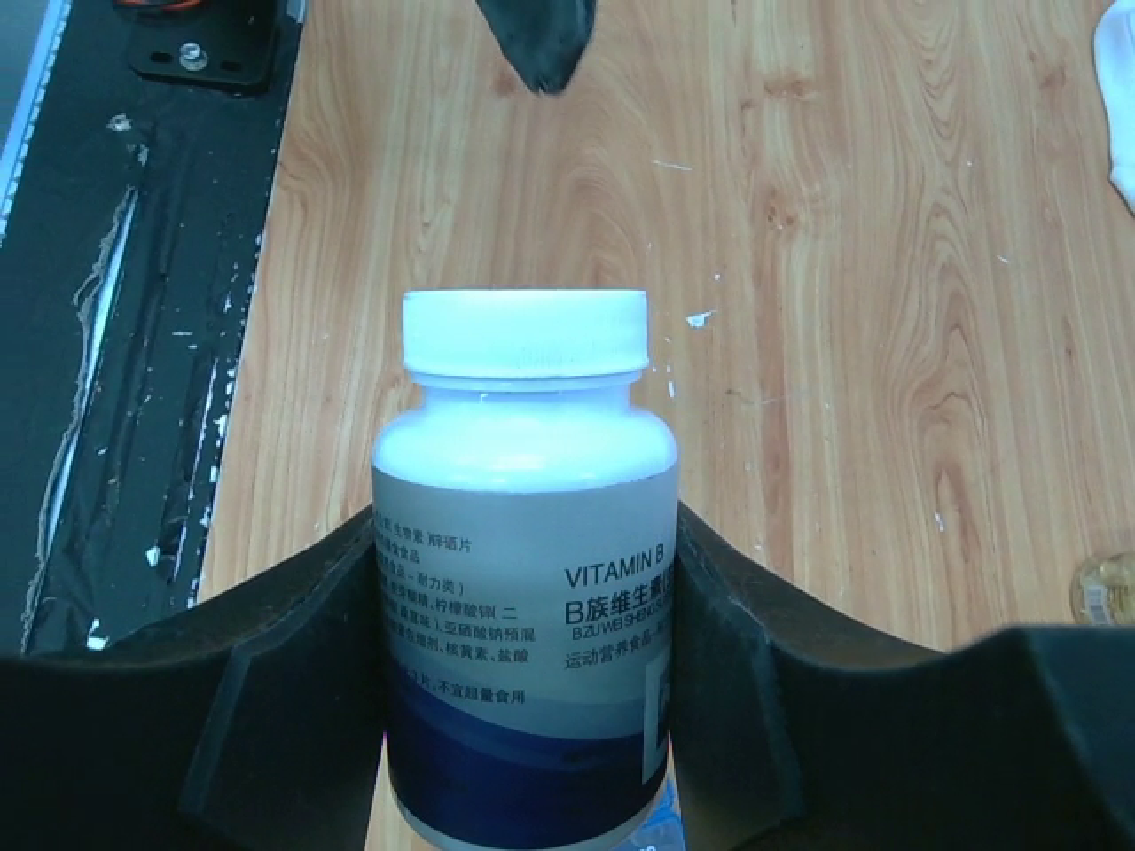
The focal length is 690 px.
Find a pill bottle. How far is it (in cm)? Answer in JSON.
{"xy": [527, 568], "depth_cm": 9.3}
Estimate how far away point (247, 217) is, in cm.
34.9
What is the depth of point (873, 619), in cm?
33.2
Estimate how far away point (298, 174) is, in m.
0.36
